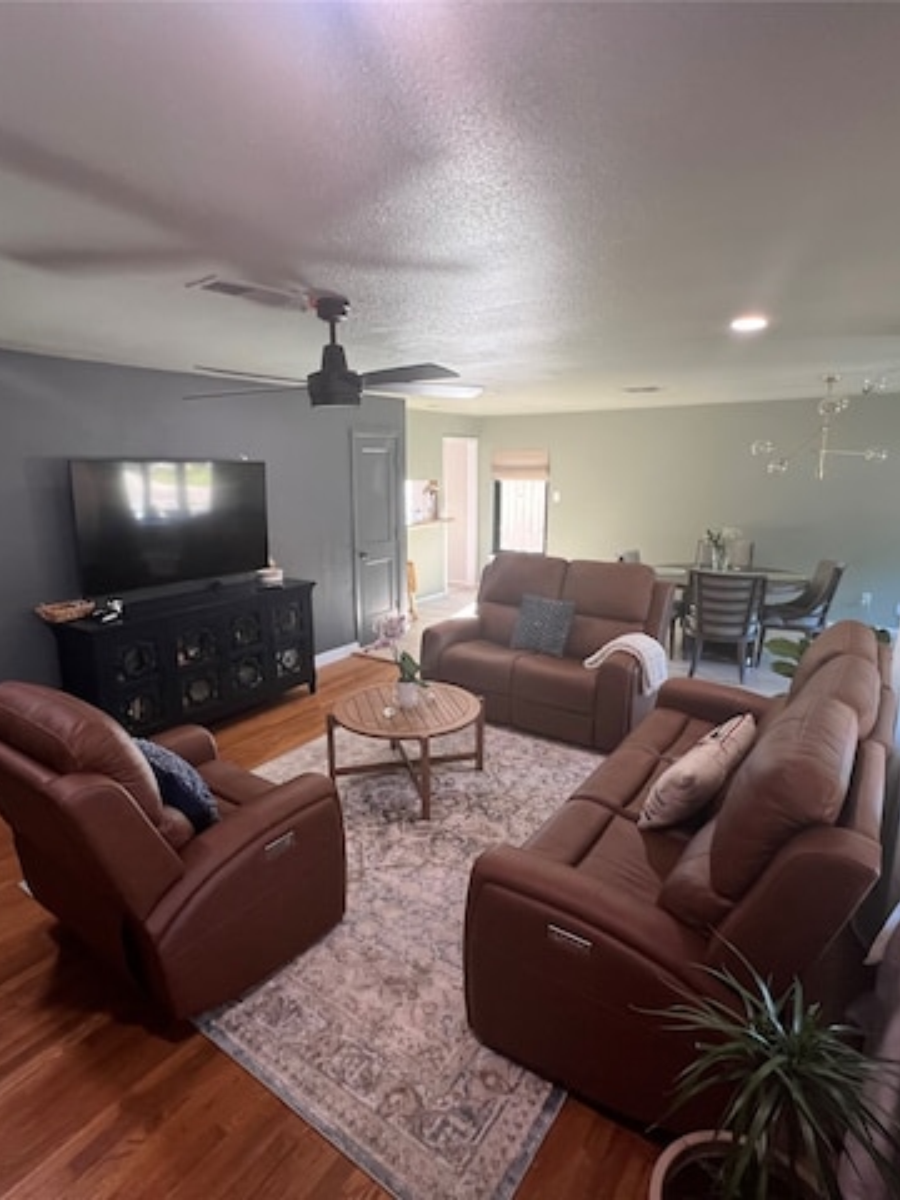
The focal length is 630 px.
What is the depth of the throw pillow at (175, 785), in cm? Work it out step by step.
Opposite edges: (136, 737), (206, 830)
Physical span ≈ 36.6 cm
Span in pixels = √((206 − 136)² + (830 − 737)²) = 116 px
Depth = focal length × physical span / span in pixels = 630 × 36.6 / 116 = 198.8 cm
